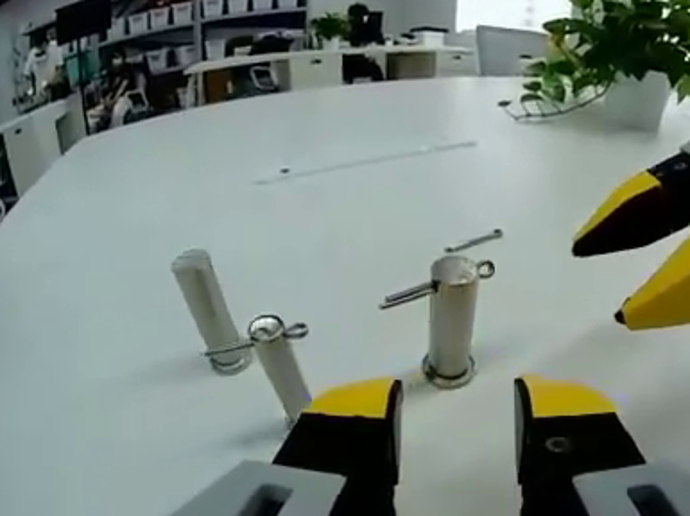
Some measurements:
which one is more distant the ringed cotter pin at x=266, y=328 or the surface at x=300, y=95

surface at x=300, y=95

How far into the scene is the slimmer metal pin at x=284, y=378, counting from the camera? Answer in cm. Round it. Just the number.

14

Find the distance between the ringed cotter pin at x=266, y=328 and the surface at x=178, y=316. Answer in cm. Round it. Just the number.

13

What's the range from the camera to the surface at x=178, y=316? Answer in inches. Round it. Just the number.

9

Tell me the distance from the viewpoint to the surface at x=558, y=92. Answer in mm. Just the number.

515

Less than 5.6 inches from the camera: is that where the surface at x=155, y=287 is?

No.

